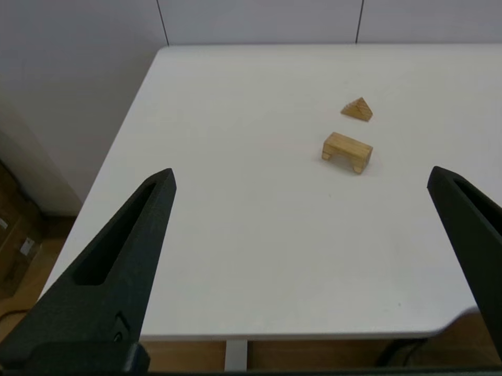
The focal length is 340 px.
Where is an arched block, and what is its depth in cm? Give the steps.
Location: (346, 151)
Edges: (323, 143), (367, 161)
Apparent size = √((367 − 323)² + (161 − 143)²) = 48 px
Actual size ≈ 6.4 cm
Distance from the camera = focal length × actual size ÷ apparent size = 340 × 6.4 ÷ 48 = 45.3 cm
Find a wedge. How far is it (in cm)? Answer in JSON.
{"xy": [358, 110], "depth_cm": 53.2}
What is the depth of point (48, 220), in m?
1.204
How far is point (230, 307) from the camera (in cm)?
33.7
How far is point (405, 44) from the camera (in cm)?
70.3
